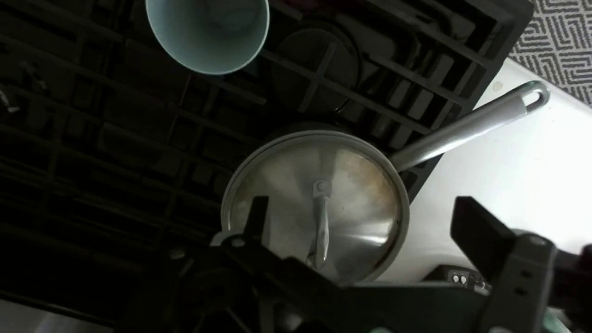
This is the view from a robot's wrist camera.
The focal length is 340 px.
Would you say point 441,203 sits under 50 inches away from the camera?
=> Yes.
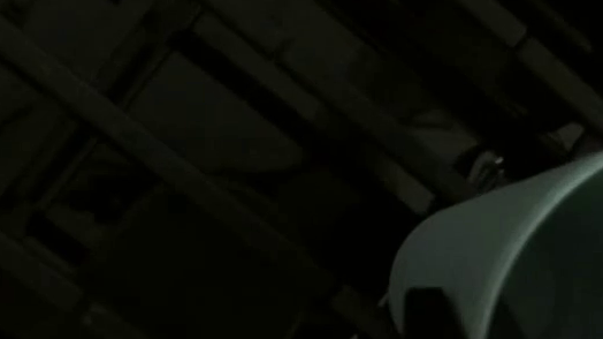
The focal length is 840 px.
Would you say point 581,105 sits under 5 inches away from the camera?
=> No.
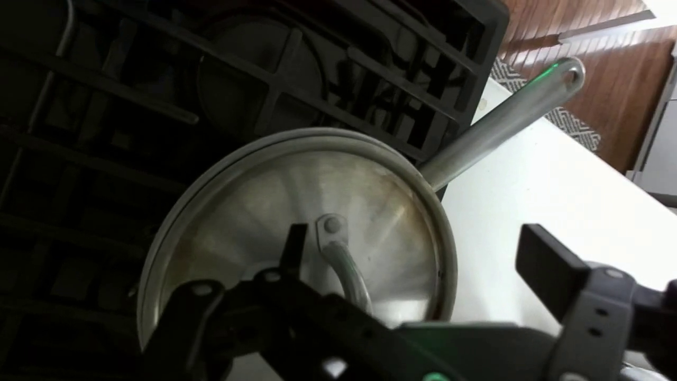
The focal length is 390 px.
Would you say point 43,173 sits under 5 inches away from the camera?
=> No.
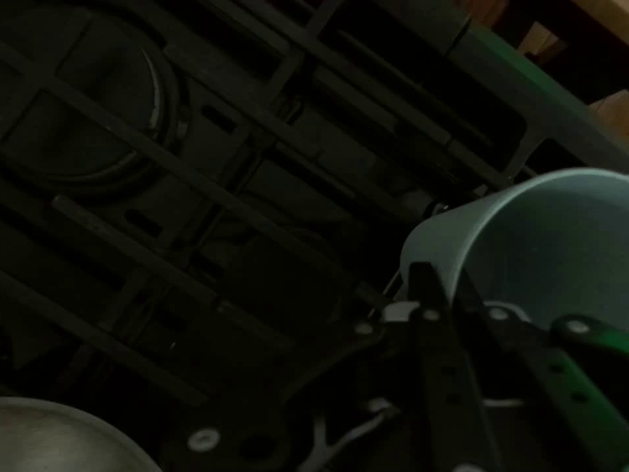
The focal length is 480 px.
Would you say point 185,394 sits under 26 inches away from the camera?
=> Yes.
